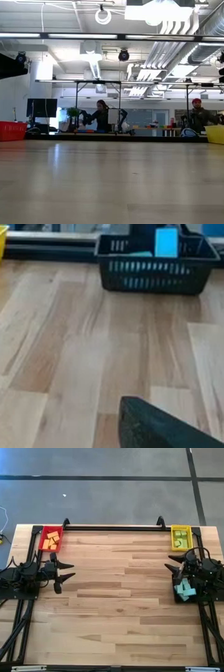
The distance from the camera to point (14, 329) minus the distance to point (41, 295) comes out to -3.6 inches.
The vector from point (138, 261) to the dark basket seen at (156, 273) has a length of 1.1 inches.
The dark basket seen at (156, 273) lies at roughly 23.5 inches from the camera.
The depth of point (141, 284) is 23.8 inches.
